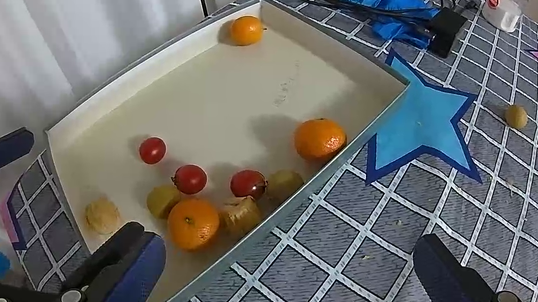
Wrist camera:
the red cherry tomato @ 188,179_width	0.023m
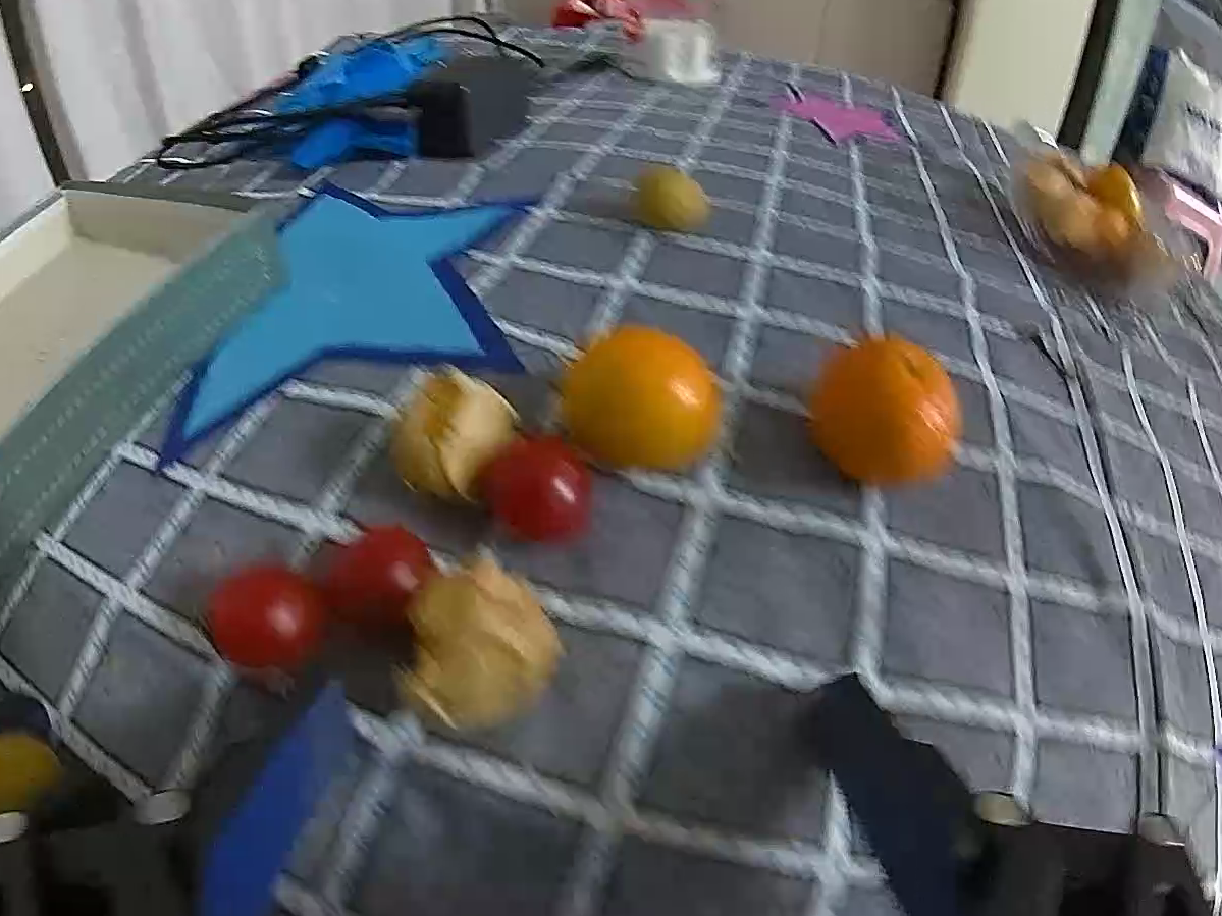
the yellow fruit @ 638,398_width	0.035m
